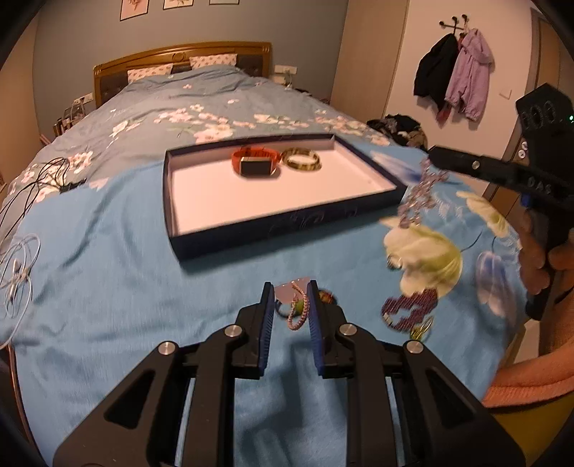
the spot at pixel <415, 269> compared to the spot at pixel <199, 278>, nearer	spot at pixel <199, 278>
straight-line distance the spot at pixel <415, 269> to the spot at pixel <333, 415> (centimeters)	16.9
lens-to-spot at pixel <328, 110> distance (centimeters)	104.3
the spot at pixel <333, 415> distance from viewpoint (centimeters)	10.6
viewer distance to the spot at pixel <274, 366> (centimeters)	13.0
closer to camera (the spot at pixel <448, 187> vs the spot at pixel <273, 45>)	spot at pixel <448, 187>
point-to-point distance the spot at pixel <328, 110>–the spot at pixel <274, 366> (centimeters)	119.3
